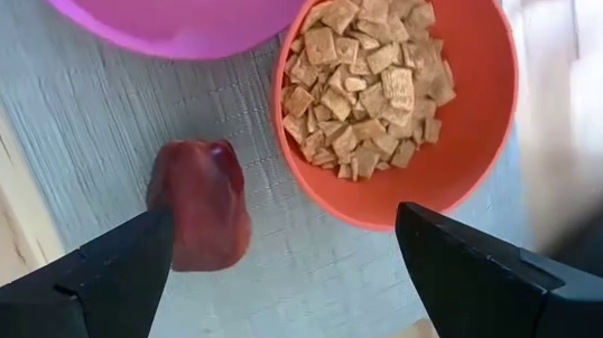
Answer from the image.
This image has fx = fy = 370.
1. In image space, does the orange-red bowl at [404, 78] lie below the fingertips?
No
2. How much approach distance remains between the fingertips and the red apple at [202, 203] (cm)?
7.8 cm
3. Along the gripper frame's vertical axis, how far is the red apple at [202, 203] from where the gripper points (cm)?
Down by 3.2 cm
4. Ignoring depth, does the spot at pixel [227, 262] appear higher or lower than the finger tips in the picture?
Lower
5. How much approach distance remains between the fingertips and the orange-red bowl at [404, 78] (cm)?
13.1 cm
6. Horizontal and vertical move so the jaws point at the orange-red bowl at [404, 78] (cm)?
Right by 7.6 cm / up by 2.6 cm
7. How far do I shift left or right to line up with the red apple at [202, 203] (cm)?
Left by 4.2 cm
